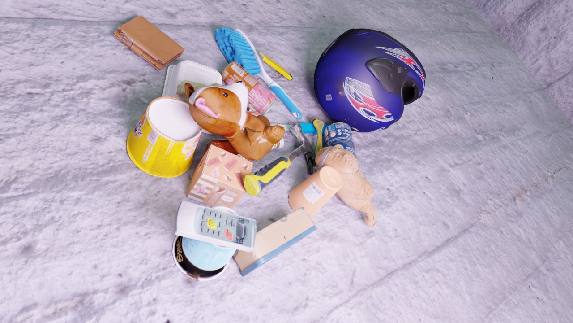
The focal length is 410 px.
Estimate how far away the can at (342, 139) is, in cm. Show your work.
Edge pixels: (326, 126), (355, 156)
Real size ~ 10.7 cm
Apparent size = sqrt((355 - 326)**2 + (156 - 126)**2) = 42 px
Distance = focal length * real size / apparent size = 410 * 10.7 / 42 = 104.5 cm
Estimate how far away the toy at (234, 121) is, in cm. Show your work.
Edge pixels: (187, 83), (256, 160)
Real size ~ 19.8 cm
Apparent size = sqrt((256 - 187)**2 + (160 - 83)**2) = 103 px
Distance = focal length * real size / apparent size = 410 * 19.8 / 103 = 78.8 cm
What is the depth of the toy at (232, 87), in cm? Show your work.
Edge pixels: (177, 88), (248, 98)
Real size ~ 15.2 cm
Apparent size = sqrt((248 - 177)**2 + (98 - 88)**2) = 72 px
Distance = focal length * real size / apparent size = 410 * 15.2 / 72 = 86.6 cm
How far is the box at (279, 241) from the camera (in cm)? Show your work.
Edge pixels: (236, 263), (309, 216)
Real size ~ 17.2 cm
Apparent size = sqrt((309 - 236)**2 + (263 - 216)**2) = 87 px
Distance = focal length * real size / apparent size = 410 * 17.2 / 87 = 81.1 cm
